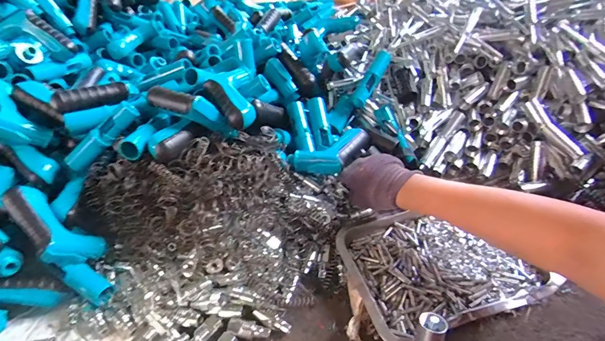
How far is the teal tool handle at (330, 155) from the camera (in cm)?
57.3
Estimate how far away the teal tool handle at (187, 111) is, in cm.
50.7
